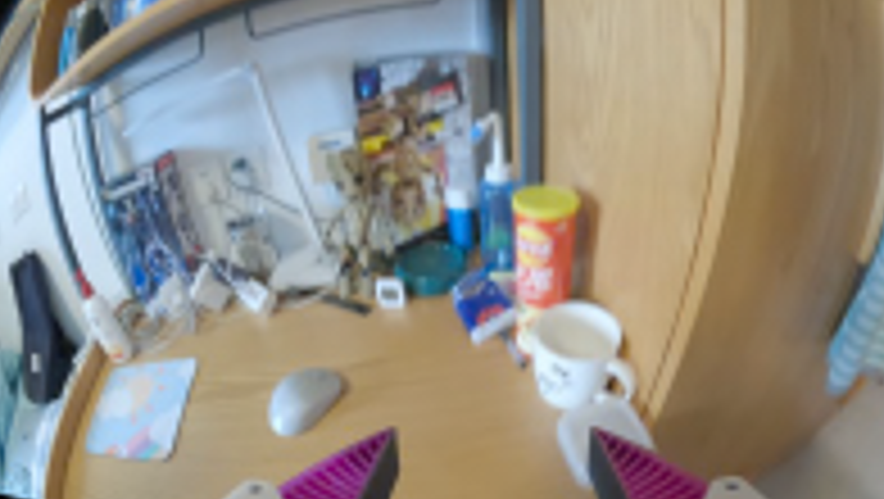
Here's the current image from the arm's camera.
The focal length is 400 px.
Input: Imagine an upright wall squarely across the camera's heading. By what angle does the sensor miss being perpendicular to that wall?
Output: Roughly 60°
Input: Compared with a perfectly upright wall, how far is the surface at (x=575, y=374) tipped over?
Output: Roughly 3°
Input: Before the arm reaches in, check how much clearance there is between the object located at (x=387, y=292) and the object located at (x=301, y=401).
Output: Roughly 17 cm
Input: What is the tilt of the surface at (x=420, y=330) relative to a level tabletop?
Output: Roughly 0°
